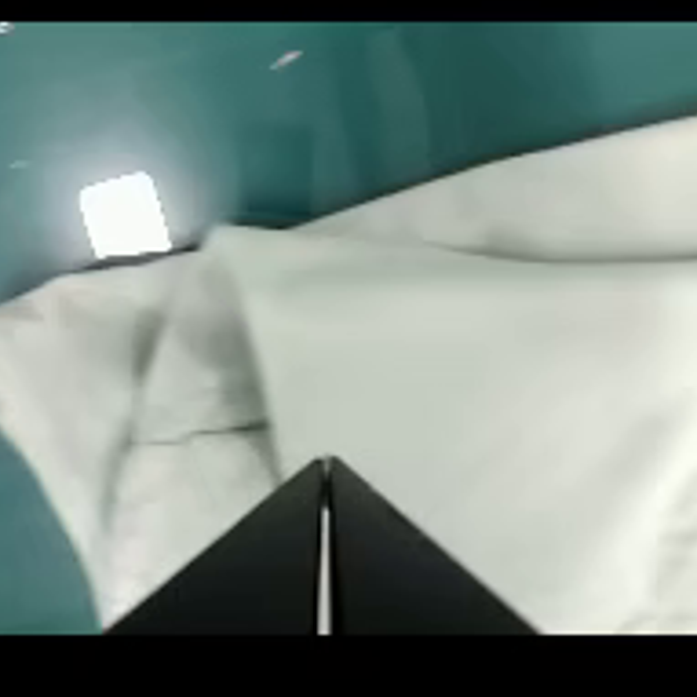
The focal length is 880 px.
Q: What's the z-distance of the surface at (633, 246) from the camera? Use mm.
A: 254
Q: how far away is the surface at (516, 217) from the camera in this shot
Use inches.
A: 9.8
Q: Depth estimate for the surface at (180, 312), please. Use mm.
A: 248
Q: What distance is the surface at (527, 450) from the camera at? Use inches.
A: 10.1
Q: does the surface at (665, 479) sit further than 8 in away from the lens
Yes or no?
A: yes
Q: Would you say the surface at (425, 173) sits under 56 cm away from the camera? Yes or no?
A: yes
